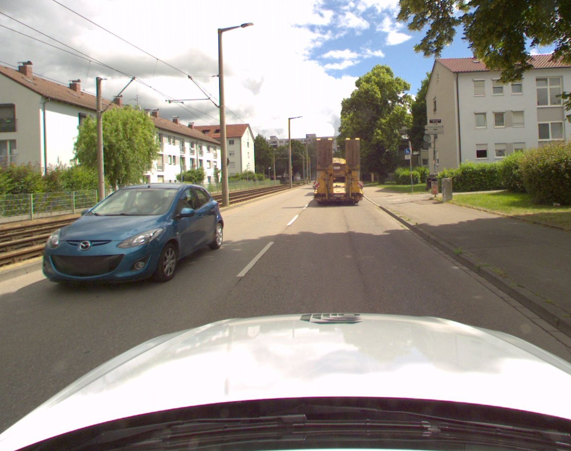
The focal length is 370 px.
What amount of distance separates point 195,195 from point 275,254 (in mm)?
2133

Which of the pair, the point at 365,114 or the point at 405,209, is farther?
the point at 365,114

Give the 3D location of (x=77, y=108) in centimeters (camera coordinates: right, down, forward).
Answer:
(-1849, -1063, 3425)

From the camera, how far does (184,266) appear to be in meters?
6.44

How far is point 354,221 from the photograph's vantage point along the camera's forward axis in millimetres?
12218

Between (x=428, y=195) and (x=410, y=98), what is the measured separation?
3047cm

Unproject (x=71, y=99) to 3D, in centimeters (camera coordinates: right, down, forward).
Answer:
(-1970, -1179, 3543)

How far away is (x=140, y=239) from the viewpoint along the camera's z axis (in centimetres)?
575

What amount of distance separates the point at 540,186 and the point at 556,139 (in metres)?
2.25

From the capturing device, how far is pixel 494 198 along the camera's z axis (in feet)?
48.6

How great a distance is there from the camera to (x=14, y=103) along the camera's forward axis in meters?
30.4

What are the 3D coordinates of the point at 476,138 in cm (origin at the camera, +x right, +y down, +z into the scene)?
(1547, -684, 2724)

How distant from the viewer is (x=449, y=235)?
319 inches

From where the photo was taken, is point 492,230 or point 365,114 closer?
point 492,230

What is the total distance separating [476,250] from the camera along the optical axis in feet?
21.1

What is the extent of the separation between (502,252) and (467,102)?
2567 centimetres

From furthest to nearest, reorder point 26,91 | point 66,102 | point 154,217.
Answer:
point 66,102
point 26,91
point 154,217

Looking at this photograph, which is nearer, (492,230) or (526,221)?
(492,230)

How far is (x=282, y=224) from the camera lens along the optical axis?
1183 centimetres

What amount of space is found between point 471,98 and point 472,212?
1933 centimetres

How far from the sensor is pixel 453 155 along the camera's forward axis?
28886mm

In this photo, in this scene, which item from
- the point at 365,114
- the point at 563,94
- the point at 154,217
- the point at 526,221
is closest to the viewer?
the point at 154,217

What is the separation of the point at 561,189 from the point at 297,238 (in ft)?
29.8
